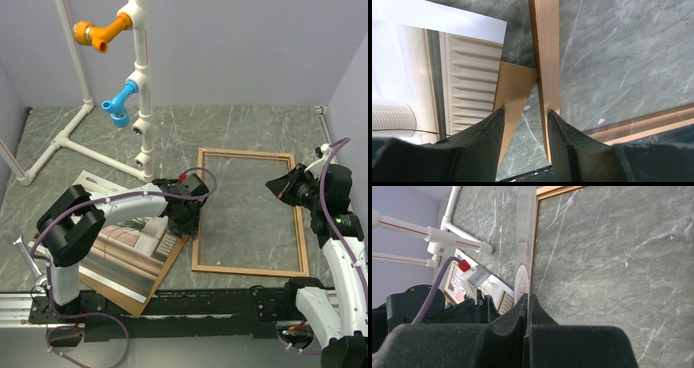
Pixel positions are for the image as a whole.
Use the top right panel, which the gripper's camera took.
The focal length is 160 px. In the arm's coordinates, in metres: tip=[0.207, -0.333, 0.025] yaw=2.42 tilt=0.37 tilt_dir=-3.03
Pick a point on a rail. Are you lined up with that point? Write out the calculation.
Rail: pixel (547, 57)
Spot straight below the gripper: (524, 106)
Offset right in the image ≈ 0.016 m
Offset up in the image ≈ 0.051 m
Image right, in the arm's axes = (cos(yaw), sin(yaw)) = (cos(2.42), sin(2.42)) = (-0.751, 0.661)
Image up, in the arm's axes = (-sin(yaw), cos(yaw)) = (-0.661, -0.751)
Move = offset right · image right + offset up · image up = 0.016 · (-0.751, 0.661) + 0.051 · (-0.661, -0.751) = (-0.046, -0.028) m
Goal = tip + move = (0.207, -0.333) + (-0.046, -0.028) = (0.161, -0.361) m
Distance to move = √((-0.046)² + (-0.028)²) = 0.054 m
Lined up (within 0.02 m)? 0.054 ≥ 0.02, so no
